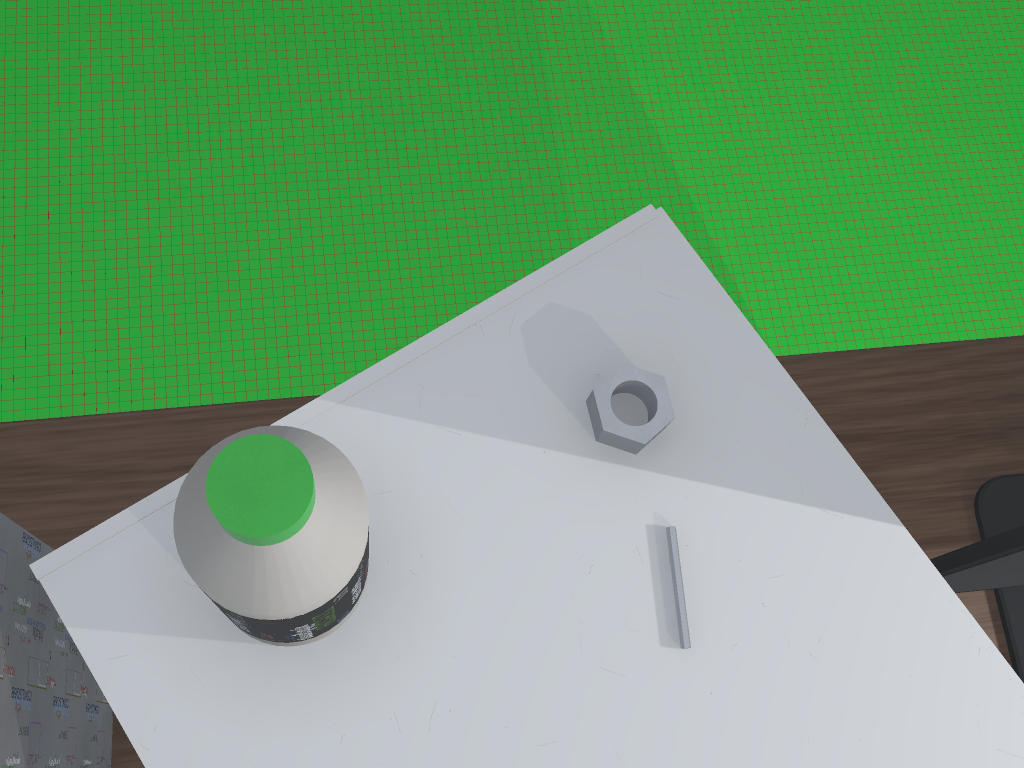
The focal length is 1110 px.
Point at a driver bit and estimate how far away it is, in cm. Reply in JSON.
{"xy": [678, 588], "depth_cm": 46.3}
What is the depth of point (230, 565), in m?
0.334
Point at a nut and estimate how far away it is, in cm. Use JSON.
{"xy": [644, 391], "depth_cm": 48.3}
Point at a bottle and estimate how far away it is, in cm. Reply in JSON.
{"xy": [276, 533], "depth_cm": 31.1}
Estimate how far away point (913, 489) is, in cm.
80.9
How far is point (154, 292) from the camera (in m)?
1.675
